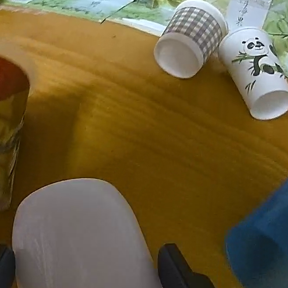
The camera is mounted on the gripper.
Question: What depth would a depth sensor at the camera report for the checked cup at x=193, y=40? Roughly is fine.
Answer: 26 centimeters

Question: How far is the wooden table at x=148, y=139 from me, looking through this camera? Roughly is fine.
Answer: 24 centimeters

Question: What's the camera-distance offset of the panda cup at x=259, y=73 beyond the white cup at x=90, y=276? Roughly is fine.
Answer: 15 centimeters

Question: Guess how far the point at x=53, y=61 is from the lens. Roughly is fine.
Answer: 29 centimeters

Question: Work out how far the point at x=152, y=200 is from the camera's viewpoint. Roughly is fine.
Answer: 20 centimeters

